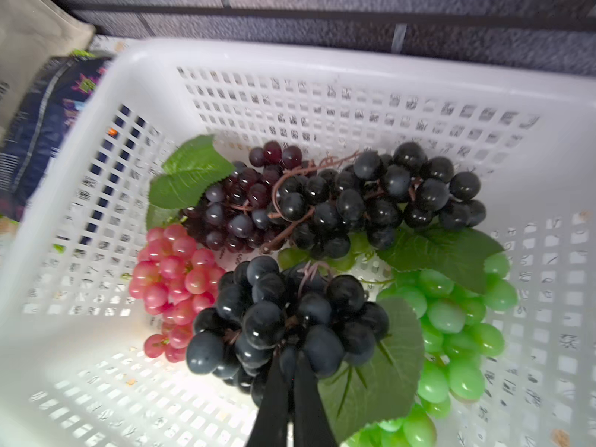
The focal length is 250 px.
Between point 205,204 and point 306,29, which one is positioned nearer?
point 205,204

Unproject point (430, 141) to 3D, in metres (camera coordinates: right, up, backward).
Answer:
(0.093, 0.054, -0.184)

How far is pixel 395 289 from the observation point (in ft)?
0.54

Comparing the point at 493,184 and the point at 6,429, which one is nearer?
the point at 6,429

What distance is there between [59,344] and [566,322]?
0.33 meters

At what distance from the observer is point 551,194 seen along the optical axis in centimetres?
16.7

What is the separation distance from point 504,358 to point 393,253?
8.9cm

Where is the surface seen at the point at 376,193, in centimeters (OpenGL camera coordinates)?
(5.2, 1.9, -17.3)

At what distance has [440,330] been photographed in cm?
15.0

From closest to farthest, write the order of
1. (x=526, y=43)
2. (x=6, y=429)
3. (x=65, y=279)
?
1. (x=6, y=429)
2. (x=65, y=279)
3. (x=526, y=43)

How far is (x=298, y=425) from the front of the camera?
0.06 metres

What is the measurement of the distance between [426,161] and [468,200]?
0.137 feet

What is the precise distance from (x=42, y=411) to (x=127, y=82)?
220mm

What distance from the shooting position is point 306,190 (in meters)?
0.18

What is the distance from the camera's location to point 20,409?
0.459 ft

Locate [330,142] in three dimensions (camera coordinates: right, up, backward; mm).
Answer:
(27, 63, -214)

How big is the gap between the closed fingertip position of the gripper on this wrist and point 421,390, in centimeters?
9.8

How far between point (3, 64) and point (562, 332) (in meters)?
0.60

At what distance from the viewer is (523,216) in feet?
0.59

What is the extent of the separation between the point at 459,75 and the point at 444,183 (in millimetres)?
58

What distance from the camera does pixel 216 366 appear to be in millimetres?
101

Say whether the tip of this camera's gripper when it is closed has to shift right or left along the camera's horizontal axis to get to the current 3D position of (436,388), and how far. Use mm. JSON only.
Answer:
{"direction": "right", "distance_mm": 81}

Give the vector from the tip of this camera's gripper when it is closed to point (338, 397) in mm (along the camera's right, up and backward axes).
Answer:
(20, -12, -4)

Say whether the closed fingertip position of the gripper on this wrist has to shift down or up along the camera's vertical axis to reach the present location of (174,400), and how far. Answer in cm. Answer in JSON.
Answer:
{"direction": "down", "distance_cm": 7.4}

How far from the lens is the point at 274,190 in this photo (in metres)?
0.18

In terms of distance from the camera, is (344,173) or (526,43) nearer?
(344,173)

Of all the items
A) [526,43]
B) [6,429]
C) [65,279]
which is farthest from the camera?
[526,43]
